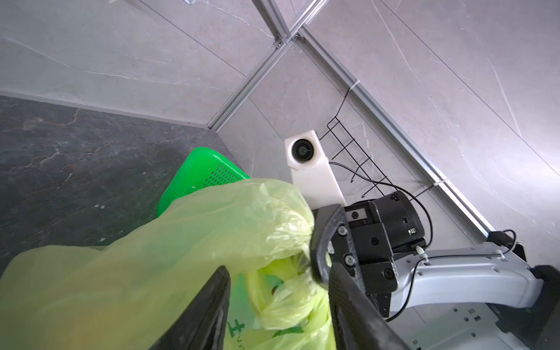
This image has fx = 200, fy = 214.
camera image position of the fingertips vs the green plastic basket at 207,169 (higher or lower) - lower
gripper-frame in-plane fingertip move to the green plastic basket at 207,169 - 17.3 cm left; 12.8 cm down
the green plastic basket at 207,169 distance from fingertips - 41.6 cm
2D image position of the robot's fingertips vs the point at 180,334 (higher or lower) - higher
